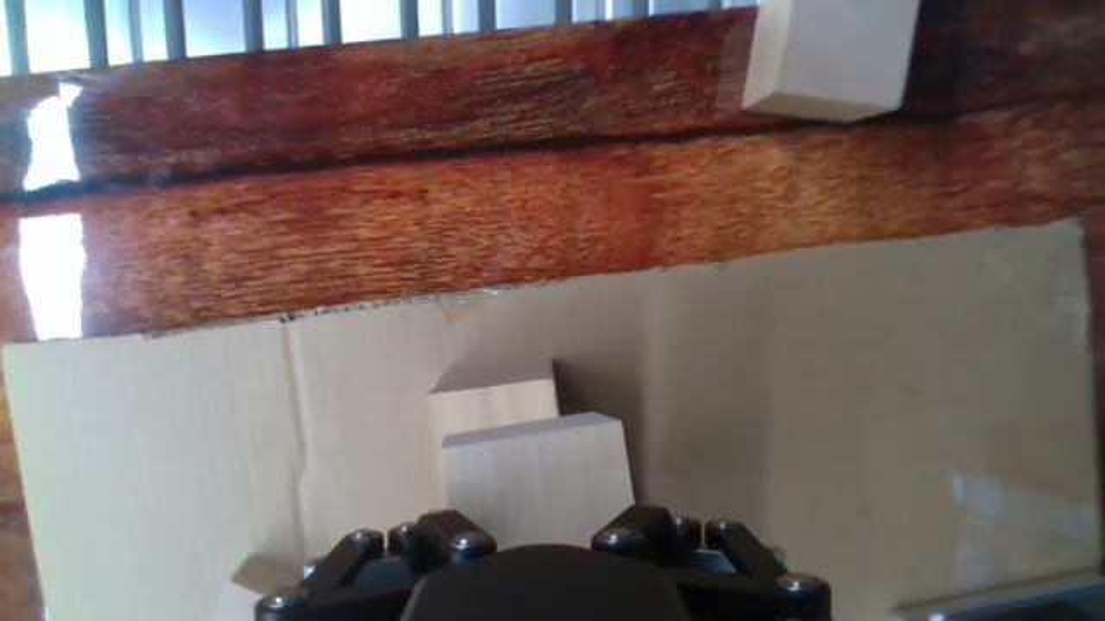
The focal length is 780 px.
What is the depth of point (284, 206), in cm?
40.9
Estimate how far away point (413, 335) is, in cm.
41.2
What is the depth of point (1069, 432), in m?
0.43
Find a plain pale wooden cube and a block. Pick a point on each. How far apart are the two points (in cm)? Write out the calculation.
Plain pale wooden cube: pixel (831, 43), depth ≈ 35.2 cm
Block: pixel (496, 395), depth ≈ 35.6 cm
Gap across the image ≈ 22.0 cm
Depth gap = 35.6 - 35.2 = 0.4 cm
Distance = sqrt(gap across the image^2 + depth gap^2) = sqrt(22.0^2 + 0.4^2) = 22.0 cm
